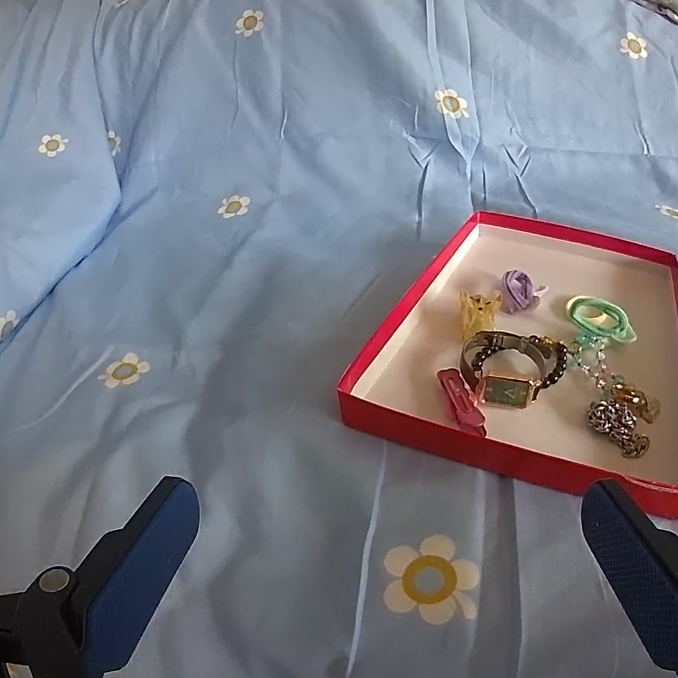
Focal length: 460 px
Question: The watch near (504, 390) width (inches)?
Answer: Around 2.8 in across.

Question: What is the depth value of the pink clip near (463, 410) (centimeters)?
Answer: I'd estimate 26.6 cm.

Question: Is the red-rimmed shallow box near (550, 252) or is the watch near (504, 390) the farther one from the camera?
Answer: The red-rimmed shallow box is further.

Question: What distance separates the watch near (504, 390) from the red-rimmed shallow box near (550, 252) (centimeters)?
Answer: 22.1 cm

